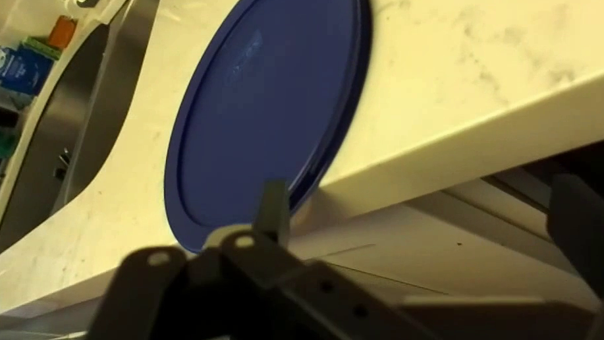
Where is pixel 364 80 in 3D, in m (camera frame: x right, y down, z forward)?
(0.028, -0.040, 0.213)

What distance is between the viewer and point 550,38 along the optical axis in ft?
0.478

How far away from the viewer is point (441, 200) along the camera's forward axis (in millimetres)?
300

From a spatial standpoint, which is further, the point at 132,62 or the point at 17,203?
the point at 17,203

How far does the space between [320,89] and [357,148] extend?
0.040 metres

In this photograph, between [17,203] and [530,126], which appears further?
[17,203]

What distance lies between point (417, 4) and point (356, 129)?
0.194 feet

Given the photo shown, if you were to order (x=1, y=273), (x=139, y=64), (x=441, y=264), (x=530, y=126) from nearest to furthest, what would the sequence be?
1. (x=530, y=126)
2. (x=441, y=264)
3. (x=139, y=64)
4. (x=1, y=273)

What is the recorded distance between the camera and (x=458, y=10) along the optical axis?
0.592 feet

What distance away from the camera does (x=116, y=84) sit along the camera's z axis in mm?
651

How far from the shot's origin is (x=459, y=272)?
16.82 inches

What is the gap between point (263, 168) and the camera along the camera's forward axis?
0.246m

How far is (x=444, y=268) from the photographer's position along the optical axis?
0.414 m

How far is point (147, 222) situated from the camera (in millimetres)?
361

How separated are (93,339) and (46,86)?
116.2cm

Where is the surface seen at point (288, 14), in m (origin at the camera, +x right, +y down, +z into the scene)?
(-0.008, -0.091, 0.280)

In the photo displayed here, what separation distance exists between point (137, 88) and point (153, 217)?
0.631 ft

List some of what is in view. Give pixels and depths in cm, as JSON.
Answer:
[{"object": "desk", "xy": [498, 7], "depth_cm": 16.5}, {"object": "sink", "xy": [116, 73], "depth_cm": 67.1}, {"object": "blue lid", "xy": [268, 99], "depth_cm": 26.7}]
